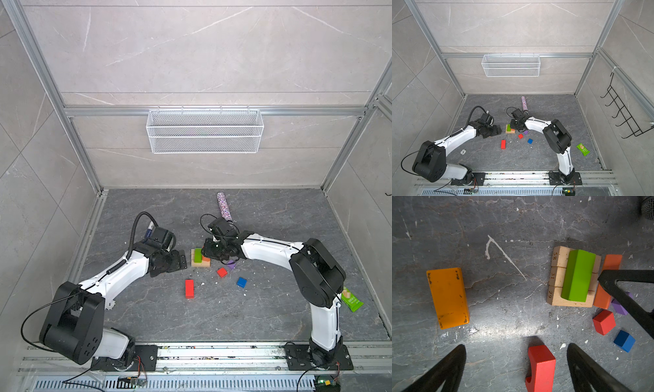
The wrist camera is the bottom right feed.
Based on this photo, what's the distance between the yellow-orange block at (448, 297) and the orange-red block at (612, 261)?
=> Around 18.5 cm.
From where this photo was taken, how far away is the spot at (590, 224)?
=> That's 16.8 cm.
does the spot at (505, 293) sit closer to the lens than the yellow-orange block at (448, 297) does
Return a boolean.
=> false
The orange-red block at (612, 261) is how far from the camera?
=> Its depth is about 13.2 cm.
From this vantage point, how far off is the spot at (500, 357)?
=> Depth: 15.9 cm.
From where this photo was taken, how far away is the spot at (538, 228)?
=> About 14.1 cm.
